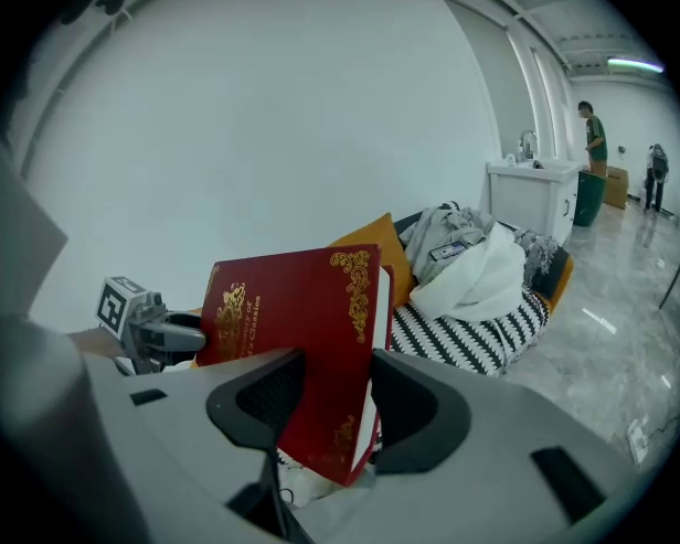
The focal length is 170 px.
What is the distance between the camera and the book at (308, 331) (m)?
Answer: That's 0.108 metres.
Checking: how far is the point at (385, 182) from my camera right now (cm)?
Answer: 68.5 centimetres.
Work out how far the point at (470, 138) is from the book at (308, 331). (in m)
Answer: The distance is about 1.289 metres.
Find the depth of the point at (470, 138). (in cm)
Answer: The camera is 66.8 centimetres from the point at (470, 138).
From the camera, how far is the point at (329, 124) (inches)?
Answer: Around 20.8 inches.
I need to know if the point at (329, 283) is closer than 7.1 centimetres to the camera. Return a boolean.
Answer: False
